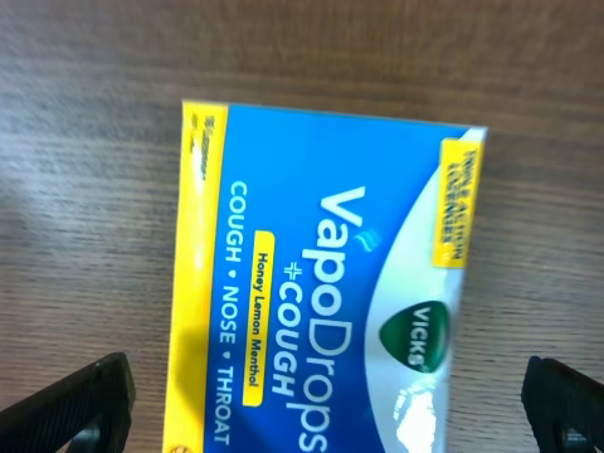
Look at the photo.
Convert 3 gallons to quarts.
12 quarts
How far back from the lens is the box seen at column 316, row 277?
Approx. 10.6 cm.
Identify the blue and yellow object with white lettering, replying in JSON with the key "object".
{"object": "box of Vicks VapoDrops cough lozenges"}
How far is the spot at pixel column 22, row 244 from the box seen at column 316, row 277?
Approx. 10.9 cm.
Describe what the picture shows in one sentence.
A blue and yellow box of Vicks VapoDrops lies on a dark brown wooden surface, with the black tips of a gripper visible on either side.
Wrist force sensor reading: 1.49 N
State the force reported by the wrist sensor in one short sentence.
The wrist sensor reports a force of 1.49 N.
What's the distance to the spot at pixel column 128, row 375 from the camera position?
Approx. 9.8 cm.
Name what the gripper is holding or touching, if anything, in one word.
Nothing
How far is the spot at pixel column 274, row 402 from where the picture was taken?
Approx. 10.9 cm.
